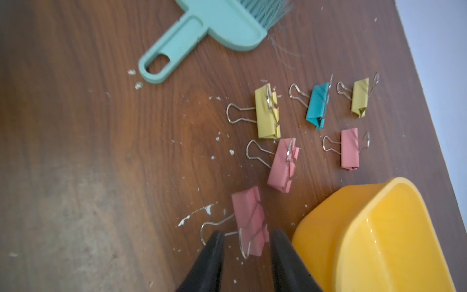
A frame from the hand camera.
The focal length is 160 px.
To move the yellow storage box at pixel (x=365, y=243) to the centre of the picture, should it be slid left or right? Left.
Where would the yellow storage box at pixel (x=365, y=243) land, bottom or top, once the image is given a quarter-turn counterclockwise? Top.
